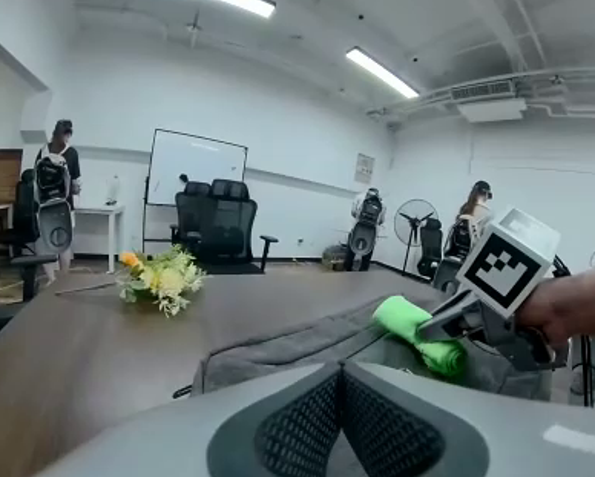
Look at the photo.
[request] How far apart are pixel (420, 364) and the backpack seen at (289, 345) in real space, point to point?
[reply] Approximately 18 cm
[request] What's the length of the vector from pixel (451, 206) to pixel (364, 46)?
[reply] Approximately 278 cm
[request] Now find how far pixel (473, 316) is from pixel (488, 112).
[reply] Approximately 380 cm
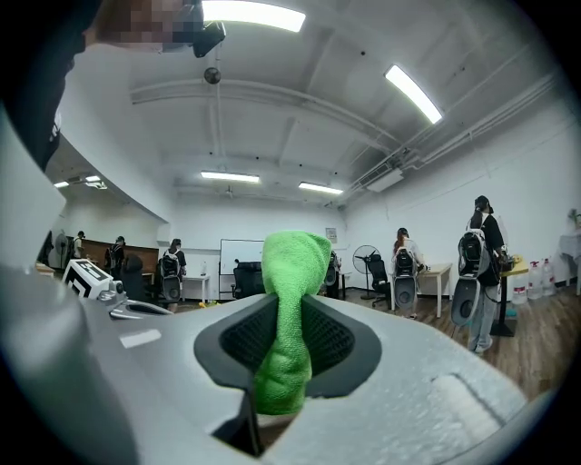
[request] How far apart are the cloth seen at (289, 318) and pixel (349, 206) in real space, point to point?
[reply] Approximately 520 cm
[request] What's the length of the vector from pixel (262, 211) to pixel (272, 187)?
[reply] Approximately 77 cm
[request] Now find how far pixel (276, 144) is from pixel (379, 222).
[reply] Approximately 340 cm
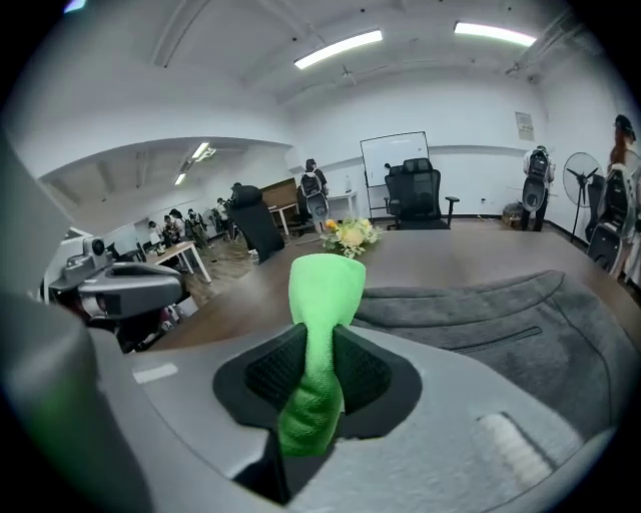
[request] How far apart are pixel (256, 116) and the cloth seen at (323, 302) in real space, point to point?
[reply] Approximately 340 cm
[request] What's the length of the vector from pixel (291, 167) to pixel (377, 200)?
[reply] Approximately 212 cm
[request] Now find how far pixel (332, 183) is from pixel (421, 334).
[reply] Approximately 363 cm
